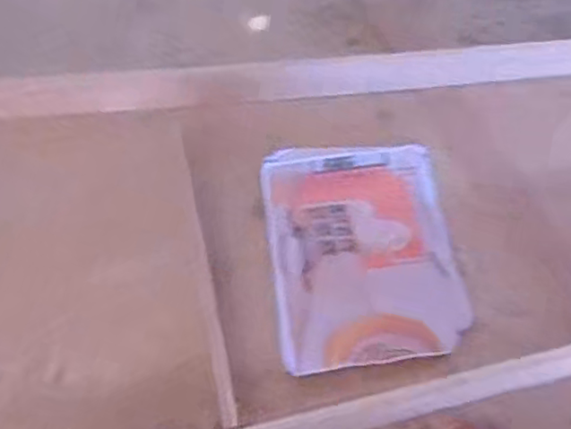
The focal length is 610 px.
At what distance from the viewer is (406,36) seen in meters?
1.093

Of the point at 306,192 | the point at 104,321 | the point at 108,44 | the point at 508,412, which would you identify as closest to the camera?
the point at 508,412

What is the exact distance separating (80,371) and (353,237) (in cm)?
33.2

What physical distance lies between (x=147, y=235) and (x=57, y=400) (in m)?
0.188

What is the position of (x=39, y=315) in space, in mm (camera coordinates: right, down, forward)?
(-266, 109, 705)

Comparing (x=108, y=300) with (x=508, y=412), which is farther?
(x=108, y=300)

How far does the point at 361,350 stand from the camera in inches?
26.38

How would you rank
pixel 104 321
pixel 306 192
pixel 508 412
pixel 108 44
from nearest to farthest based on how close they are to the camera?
pixel 508 412 < pixel 104 321 < pixel 306 192 < pixel 108 44

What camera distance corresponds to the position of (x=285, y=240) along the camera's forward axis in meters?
0.734

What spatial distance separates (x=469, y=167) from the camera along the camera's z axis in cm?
81.4

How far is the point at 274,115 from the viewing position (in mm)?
793

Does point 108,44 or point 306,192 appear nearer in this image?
point 306,192

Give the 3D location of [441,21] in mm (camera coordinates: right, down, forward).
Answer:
(284, -352, 1075)

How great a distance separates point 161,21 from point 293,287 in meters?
0.552

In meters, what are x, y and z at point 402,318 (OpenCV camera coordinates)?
(0.132, 0.116, 0.683)

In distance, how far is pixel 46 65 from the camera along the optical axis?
93.6cm

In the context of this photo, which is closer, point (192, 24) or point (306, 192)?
point (306, 192)

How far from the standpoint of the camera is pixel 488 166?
0.811 meters

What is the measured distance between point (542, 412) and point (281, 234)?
13.66 inches

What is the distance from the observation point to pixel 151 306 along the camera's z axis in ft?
2.218

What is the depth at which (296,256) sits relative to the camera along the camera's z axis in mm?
721

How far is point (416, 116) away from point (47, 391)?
0.546 meters

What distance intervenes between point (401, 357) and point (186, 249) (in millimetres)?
261
